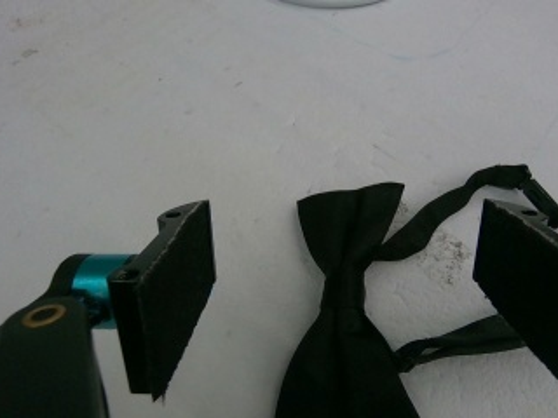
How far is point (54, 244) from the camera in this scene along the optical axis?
16.9 cm

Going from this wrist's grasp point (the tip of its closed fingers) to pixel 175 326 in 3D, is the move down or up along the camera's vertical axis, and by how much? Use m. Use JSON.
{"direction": "down", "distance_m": 0.018}

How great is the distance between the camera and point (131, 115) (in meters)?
0.208

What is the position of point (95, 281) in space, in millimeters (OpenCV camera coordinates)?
(-36, 14, 76)

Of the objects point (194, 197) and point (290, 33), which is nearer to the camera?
point (194, 197)

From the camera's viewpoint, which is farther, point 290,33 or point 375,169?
point 290,33

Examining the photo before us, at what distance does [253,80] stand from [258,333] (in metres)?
0.142

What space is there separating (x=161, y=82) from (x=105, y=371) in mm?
153

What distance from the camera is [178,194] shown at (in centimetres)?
18.1

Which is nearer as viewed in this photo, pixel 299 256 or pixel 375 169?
pixel 299 256

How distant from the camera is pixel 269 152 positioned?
0.192m

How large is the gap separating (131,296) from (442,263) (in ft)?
0.438

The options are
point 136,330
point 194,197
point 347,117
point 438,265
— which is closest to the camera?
point 136,330

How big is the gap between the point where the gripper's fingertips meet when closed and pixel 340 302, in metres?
0.036

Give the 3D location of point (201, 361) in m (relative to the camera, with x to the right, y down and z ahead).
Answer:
(-0.028, 0.057, 0.142)

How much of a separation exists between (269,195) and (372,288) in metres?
0.063

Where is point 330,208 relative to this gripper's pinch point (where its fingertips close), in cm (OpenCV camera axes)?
(0.6, -0.7, 5.3)

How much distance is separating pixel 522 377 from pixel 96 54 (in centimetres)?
27.1

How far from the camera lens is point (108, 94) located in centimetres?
21.6

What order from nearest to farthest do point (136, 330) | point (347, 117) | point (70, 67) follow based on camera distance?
1. point (136, 330)
2. point (347, 117)
3. point (70, 67)

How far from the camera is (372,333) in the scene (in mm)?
130

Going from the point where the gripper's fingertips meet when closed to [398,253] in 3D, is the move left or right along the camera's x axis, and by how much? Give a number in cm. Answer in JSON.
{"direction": "right", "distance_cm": 3.3}

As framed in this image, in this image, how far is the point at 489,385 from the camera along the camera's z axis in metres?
0.133

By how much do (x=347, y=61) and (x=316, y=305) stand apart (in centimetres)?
15.1

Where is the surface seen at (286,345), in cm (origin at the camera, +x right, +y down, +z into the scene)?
(0.3, 5.2, 14.4)

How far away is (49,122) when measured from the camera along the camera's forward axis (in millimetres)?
206

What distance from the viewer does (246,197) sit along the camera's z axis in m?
0.179
